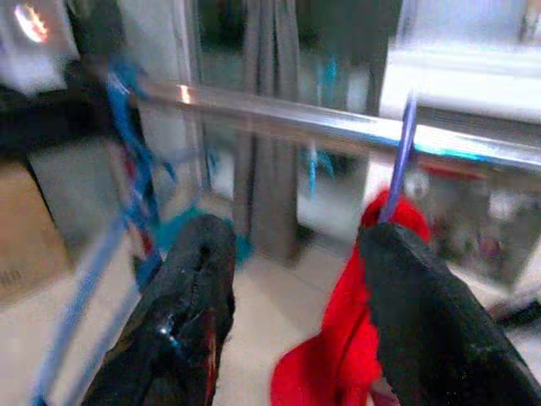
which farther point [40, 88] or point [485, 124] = point [40, 88]
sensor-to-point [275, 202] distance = 1094 millimeters
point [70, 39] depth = 1007 millimeters
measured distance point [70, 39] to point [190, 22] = 443 millimeters
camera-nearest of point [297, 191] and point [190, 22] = point [297, 191]
